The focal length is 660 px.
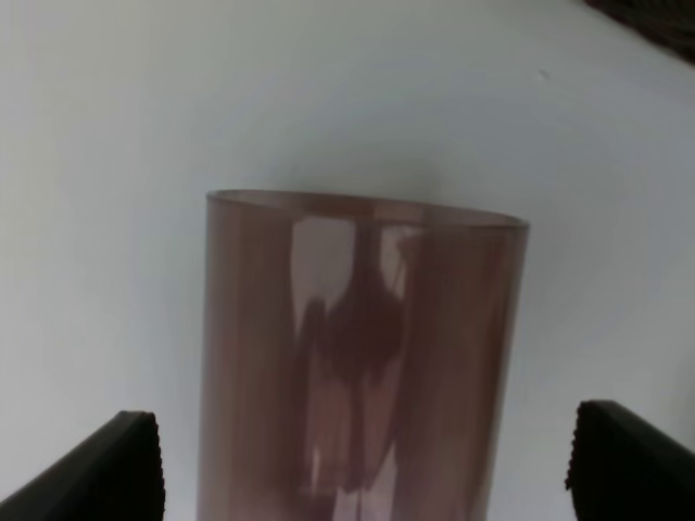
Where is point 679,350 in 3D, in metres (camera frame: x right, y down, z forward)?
(0.096, 0.025, 0.196)

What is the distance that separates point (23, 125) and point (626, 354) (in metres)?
0.18

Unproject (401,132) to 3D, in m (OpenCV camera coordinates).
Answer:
(0.013, -0.037, 0.183)

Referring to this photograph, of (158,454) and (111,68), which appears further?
(111,68)

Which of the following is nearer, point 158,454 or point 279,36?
point 158,454

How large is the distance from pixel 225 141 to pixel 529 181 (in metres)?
0.09

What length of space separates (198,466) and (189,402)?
0.74 inches

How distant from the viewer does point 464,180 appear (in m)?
0.19

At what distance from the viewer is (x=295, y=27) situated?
0.18 m

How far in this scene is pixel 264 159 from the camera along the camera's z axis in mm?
182

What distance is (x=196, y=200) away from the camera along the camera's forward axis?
0.18m

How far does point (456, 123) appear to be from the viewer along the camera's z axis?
18.4cm

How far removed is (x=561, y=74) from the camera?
7.22 inches

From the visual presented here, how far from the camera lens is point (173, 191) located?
0.18 meters

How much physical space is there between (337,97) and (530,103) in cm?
5.4

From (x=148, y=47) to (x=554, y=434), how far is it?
15.8 cm

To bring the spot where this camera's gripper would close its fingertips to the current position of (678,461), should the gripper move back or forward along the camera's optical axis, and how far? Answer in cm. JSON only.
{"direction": "back", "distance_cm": 3.0}

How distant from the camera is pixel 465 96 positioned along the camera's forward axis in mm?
183

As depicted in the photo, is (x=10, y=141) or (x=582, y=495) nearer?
(x=582, y=495)

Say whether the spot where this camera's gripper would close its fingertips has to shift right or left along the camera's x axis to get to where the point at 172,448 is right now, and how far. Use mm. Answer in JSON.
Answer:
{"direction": "left", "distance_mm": 56}

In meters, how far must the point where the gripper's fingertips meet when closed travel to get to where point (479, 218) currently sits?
0.08

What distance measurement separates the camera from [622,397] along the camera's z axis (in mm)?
197

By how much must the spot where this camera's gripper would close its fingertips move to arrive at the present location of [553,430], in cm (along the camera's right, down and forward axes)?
(5.6, 1.9, 7.3)

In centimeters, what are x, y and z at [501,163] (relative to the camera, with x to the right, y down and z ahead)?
(4.2, -2.9, 18.6)

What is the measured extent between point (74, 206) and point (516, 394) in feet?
0.45
